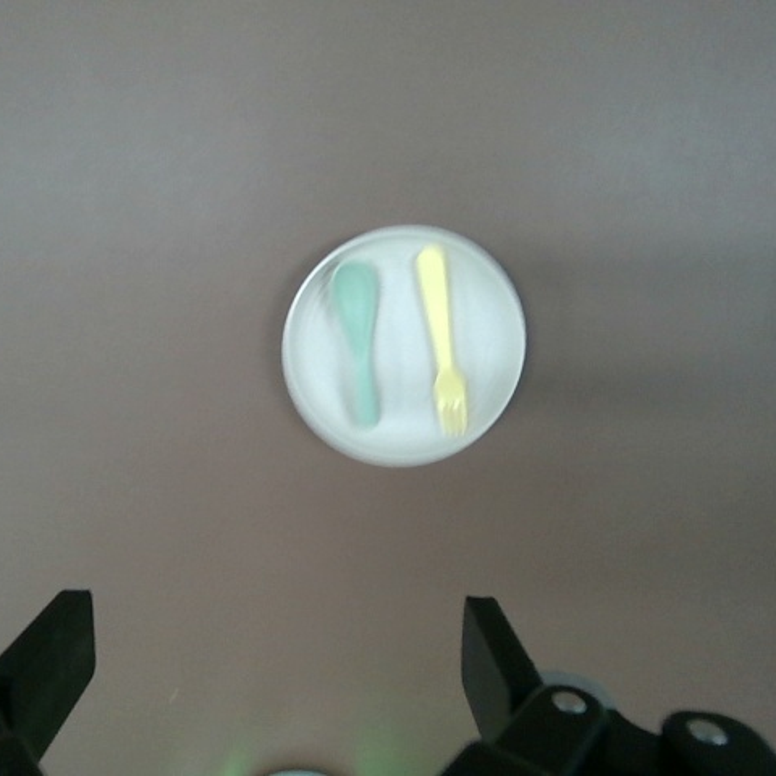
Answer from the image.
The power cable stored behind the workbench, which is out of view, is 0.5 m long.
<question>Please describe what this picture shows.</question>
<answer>The picture shows a pale round plate holding a light green spoon and a yellow fork on a plain brownish-grey surface, with black gripper jaws visible at the lower edge.</answer>
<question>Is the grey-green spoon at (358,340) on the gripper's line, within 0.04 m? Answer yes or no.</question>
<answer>No.</answer>
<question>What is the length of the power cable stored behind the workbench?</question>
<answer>The power cable is 0.5 m long.</answer>
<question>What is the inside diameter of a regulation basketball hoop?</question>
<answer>A regulation basketball hoop has an inside diameter of about 45.7 centimetres, or 18 inches.</answer>
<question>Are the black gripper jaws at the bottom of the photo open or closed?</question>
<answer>The gripper jaws are open.</answer>
